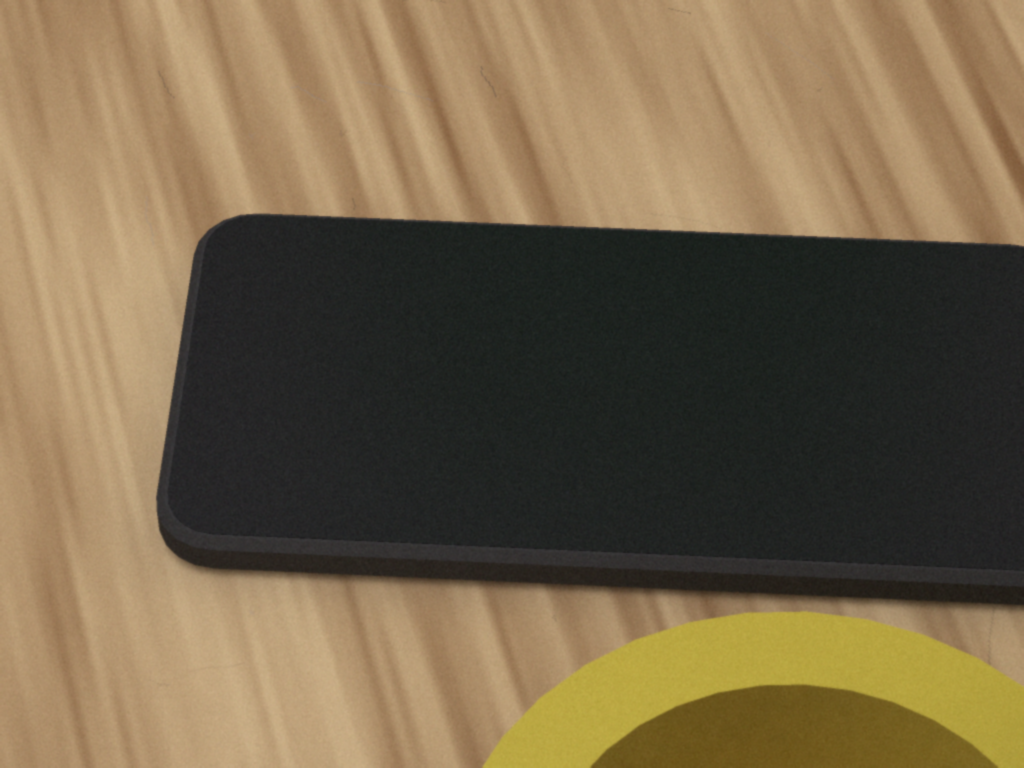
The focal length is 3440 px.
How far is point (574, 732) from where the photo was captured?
0.51 meters

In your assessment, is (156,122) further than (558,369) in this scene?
Yes

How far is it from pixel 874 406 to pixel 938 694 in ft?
0.23

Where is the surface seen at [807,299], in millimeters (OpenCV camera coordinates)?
(50, -14, 581)

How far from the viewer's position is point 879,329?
1.894 ft

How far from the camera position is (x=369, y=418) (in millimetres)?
565

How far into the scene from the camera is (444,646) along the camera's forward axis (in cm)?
54.6

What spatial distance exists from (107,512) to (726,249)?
0.12 meters

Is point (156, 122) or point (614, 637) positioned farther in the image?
point (156, 122)

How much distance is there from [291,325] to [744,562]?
0.09 m

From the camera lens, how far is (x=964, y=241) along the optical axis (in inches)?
23.65

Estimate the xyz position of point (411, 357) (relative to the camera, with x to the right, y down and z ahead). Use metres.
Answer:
(-0.017, -0.004, 0.574)

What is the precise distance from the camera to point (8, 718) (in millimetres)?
538

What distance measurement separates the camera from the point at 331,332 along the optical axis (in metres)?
0.58

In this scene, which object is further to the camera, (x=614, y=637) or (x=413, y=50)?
(x=413, y=50)

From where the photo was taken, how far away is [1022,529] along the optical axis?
551 millimetres

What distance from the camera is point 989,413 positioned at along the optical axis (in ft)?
1.86

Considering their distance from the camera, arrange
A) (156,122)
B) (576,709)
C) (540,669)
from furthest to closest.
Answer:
(156,122) → (540,669) → (576,709)

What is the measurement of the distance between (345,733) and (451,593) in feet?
0.10

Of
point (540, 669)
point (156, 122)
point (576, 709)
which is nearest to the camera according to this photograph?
point (576, 709)

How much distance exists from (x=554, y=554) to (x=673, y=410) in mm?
35

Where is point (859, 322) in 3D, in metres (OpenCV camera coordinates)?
(0.058, -0.010, 0.578)

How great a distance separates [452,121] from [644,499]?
9.8 cm
